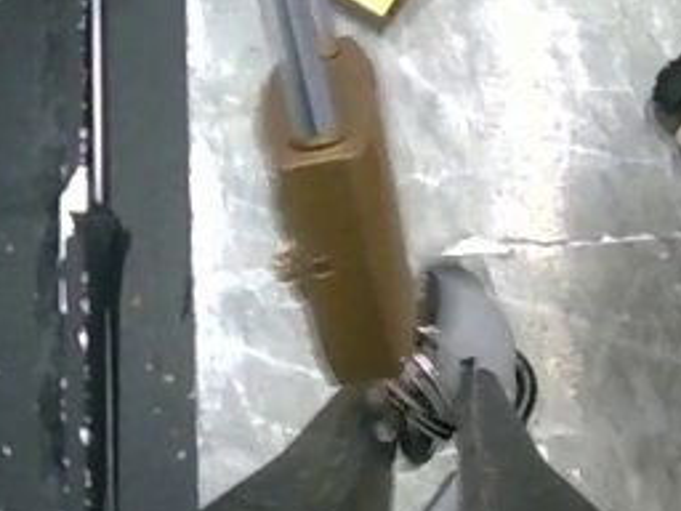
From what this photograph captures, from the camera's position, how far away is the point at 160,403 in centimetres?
42.3

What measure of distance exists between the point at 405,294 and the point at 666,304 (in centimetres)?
32.9

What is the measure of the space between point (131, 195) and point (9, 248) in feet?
0.172

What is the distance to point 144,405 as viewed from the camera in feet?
1.391

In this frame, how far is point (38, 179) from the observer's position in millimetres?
446

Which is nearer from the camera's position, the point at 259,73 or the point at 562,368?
the point at 562,368

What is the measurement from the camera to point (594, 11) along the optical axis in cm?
45.0

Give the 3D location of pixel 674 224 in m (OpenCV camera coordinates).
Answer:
(0.139, -0.013, 0.424)

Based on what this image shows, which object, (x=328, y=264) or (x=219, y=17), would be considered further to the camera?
(x=219, y=17)

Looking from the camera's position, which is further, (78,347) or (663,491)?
(78,347)

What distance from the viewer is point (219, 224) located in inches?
17.21

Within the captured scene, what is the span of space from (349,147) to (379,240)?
0.012m

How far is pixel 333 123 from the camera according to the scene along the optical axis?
0.096 meters

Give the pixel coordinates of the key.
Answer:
(432, 373)

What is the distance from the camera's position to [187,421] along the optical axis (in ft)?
1.380

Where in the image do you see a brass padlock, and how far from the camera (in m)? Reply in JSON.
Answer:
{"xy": [320, 232], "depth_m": 0.102}

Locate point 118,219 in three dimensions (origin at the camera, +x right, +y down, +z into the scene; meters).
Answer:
(-0.090, -0.015, 0.444)

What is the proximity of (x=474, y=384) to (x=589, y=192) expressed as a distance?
311 millimetres

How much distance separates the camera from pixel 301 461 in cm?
10.7
